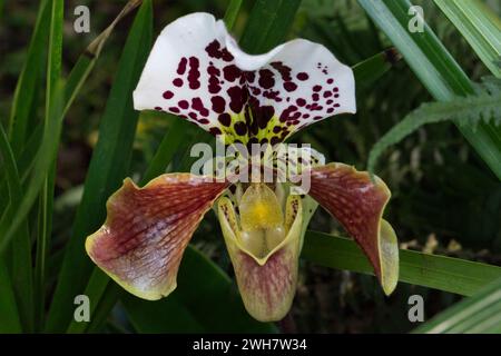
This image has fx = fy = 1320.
Operator: How far into the scene is the white flower part at 243,82, counting from the camera? Reply in plain English.
Robot: Maybe 40.3 centimetres.
Operator: What's the distance from my viewpoint to the spot at pixel 2,303? Reply in plain English.
Robot: 43.4 centimetres, roughly.
Operator: Give the depth of the spot at pixel 147,272 relative to the camera. Reply in plain English.
Robot: Somewhere near 40.8 centimetres.
Operator: How far back from the lens is the spot at pixel 193,218? Reply in plain English.
Robot: The camera is 41.3 centimetres from the spot at pixel 193,218.
Operator: how far away is the spot at pixel 228,213 from the camera in this shot
Reply in plain English.
Robot: Its depth is about 42.3 centimetres.
